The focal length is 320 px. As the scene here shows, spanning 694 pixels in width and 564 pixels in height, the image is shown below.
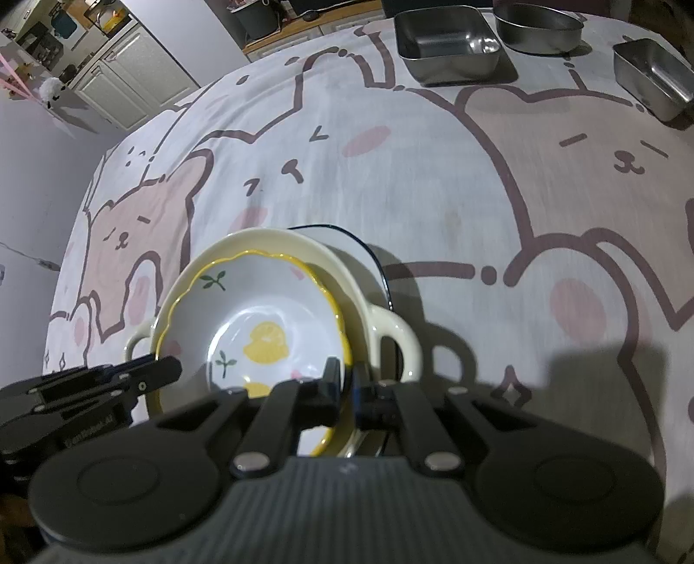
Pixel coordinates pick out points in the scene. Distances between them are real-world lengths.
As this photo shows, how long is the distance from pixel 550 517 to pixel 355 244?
0.546 ft

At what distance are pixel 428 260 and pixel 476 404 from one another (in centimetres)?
16.5

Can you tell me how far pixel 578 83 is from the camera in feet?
0.757

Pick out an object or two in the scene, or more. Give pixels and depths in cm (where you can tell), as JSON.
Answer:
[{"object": "cream two-handled bowl", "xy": [390, 334], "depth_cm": 14.6}, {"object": "smaller tray", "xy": [654, 75]}, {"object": "round pan", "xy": [538, 24]}, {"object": "rectangular tray", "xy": [446, 41], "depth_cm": 30.5}]

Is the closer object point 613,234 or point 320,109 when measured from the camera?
point 613,234

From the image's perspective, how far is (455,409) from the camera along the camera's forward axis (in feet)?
0.269

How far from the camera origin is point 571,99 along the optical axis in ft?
0.754

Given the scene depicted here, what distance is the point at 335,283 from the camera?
0.565ft

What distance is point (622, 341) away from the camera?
16.6 centimetres

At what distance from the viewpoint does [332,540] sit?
0.040m

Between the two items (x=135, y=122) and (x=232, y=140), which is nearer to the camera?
(x=232, y=140)

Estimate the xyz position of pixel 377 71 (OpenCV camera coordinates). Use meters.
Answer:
(0.037, -0.270, 0.322)

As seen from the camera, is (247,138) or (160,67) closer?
(247,138)

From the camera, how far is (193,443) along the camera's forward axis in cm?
6.1

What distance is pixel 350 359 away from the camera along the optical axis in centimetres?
14.8

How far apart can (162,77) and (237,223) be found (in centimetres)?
235.3

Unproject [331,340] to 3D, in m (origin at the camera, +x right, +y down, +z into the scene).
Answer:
(-0.009, 0.025, 0.179)

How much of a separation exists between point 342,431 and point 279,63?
0.508 m
